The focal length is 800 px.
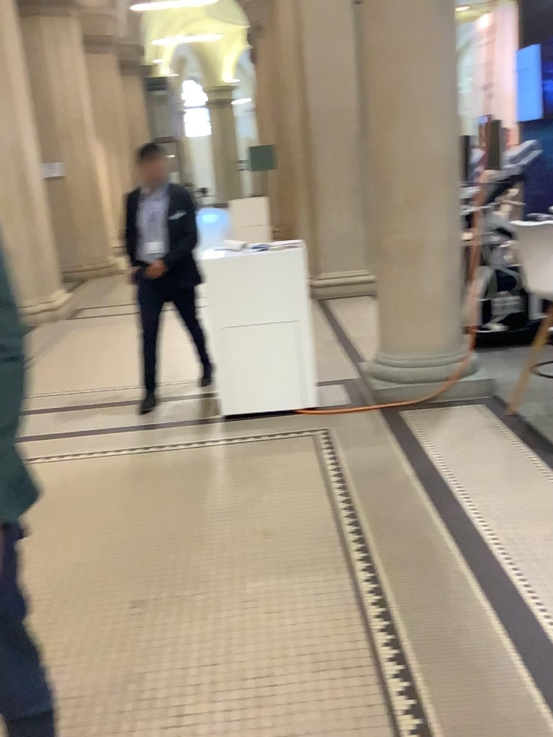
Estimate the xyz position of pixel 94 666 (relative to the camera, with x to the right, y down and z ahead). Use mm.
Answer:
(-570, 937, 2473)

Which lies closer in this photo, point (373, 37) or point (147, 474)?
point (147, 474)

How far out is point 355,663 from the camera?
7.86 feet

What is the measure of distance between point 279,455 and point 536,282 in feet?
5.22

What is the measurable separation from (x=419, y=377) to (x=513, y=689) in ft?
9.59

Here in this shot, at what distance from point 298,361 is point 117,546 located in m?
1.92

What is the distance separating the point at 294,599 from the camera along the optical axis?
110 inches

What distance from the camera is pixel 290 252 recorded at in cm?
474

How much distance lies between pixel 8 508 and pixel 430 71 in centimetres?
401

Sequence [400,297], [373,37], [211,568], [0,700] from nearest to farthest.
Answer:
[0,700] < [211,568] < [373,37] < [400,297]

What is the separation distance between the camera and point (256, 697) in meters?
2.27

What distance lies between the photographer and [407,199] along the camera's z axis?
15.4 feet

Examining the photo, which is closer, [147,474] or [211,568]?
[211,568]

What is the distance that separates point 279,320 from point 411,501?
1.64 meters

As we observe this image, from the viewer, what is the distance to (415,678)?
229cm

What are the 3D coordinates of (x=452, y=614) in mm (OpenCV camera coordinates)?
(573, 799, 2586)

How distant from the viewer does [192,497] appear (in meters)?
3.76

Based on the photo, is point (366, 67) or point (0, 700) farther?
point (366, 67)

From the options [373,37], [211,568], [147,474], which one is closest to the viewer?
[211,568]

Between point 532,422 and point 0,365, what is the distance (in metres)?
3.57

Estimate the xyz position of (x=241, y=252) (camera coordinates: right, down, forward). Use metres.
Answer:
(-0.20, -0.68, 4.72)

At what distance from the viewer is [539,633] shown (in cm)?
245

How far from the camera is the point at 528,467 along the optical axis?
3762 millimetres
